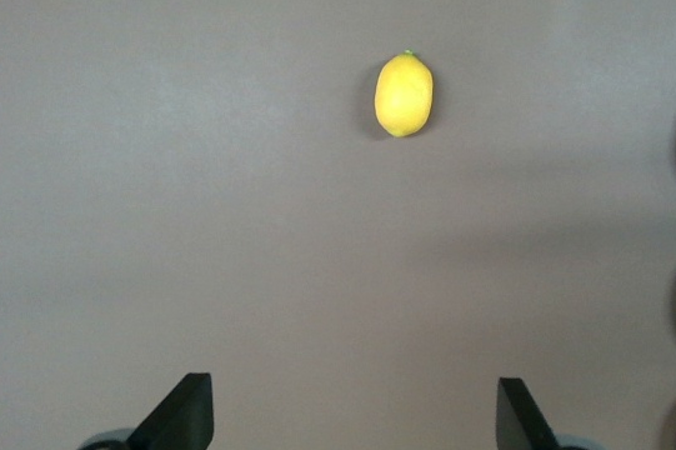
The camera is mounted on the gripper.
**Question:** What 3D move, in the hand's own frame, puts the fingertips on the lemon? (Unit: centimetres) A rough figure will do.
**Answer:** It's 3 cm to the right, 15 cm up and 35 cm forward.

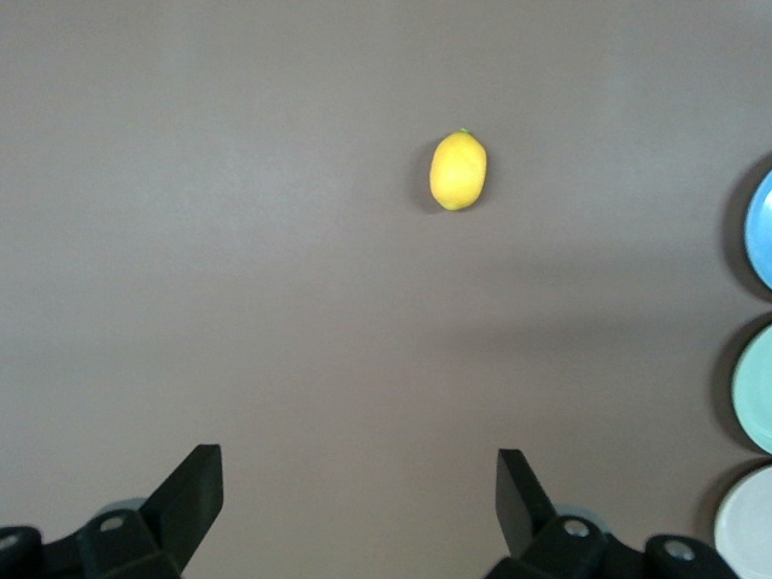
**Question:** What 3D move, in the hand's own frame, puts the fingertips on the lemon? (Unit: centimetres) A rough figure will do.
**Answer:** It's 8 cm to the right, 16 cm up and 36 cm forward.

